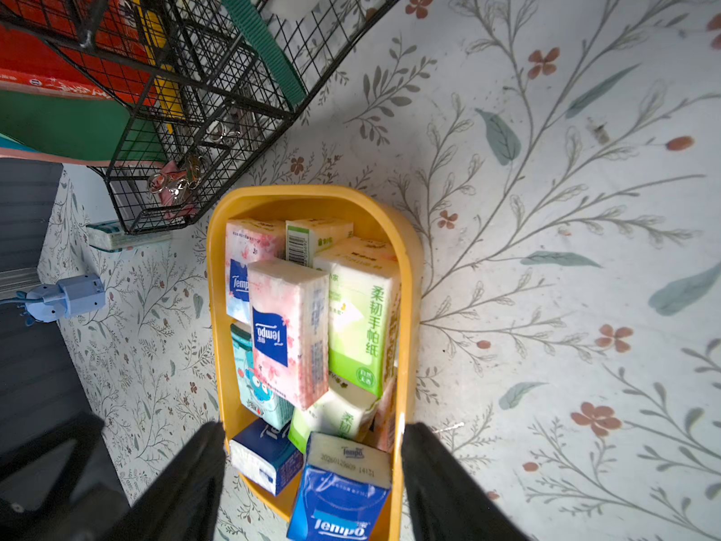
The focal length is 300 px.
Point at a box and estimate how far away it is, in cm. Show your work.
Position in the image: (346, 483)
Endpoints: (300, 485), (383, 504)
Apparent span = √((383 - 300)² + (504 - 485)²) = 85 px
Actual span ≈ 5.1 cm
Distance from the camera = focal length · actual span / apparent span = 300 · 5.1 / 85 = 18.0 cm
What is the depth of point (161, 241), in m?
0.405
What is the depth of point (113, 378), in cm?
60.8
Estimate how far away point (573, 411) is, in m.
0.182
